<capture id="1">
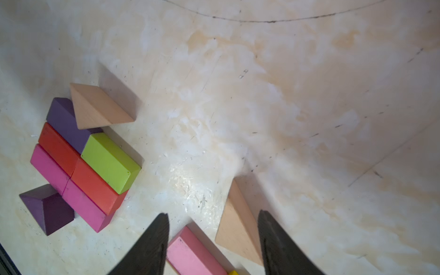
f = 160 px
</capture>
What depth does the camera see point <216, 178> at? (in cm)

approx. 15.3 cm

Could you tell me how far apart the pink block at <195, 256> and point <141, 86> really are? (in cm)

approx. 16.2 cm

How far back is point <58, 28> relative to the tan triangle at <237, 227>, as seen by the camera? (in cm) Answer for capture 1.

approx. 3.3 cm

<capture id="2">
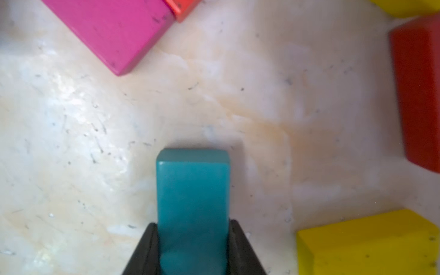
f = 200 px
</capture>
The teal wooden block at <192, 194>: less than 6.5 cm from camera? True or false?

false

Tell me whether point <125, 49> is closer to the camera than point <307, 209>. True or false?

true

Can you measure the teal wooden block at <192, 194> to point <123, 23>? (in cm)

approx. 6.4 cm

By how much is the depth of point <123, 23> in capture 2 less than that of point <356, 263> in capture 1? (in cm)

7.9 cm

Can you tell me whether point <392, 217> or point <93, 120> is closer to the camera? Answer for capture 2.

point <93, 120>

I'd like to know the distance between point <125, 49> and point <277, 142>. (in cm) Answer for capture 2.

approx. 7.6 cm

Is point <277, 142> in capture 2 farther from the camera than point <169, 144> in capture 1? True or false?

false

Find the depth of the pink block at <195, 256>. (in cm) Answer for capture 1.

approx. 15.2 cm

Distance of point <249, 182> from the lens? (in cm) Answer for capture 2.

approx. 10.5 cm

